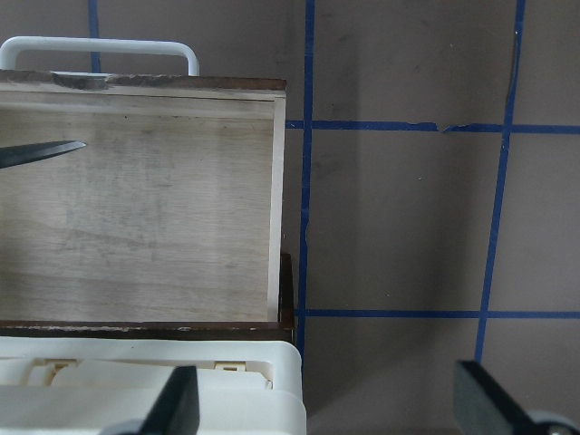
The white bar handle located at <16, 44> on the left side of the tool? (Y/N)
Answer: Y.
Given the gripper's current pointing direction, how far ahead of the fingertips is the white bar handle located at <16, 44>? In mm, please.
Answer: 205 millimetres from the fingertips.
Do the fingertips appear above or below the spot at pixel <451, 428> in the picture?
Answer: The fingertips appear above the spot at pixel <451, 428> in the picture.
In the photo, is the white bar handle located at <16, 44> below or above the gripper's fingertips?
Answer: In the photo, the white bar handle located at <16, 44> is above the gripper's fingertips.
